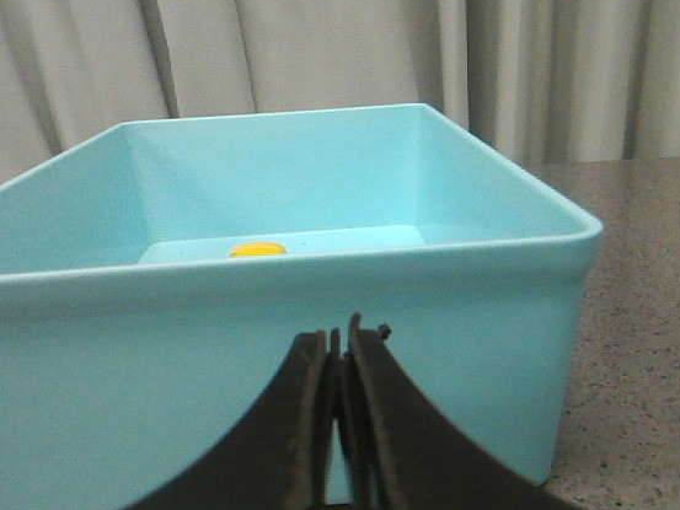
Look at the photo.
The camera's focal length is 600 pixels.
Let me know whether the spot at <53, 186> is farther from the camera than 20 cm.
yes
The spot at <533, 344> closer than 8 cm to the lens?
no
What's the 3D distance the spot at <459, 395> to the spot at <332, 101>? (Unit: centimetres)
50.7 cm
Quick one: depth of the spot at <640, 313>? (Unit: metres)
0.343 m
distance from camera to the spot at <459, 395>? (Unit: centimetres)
20.4 cm
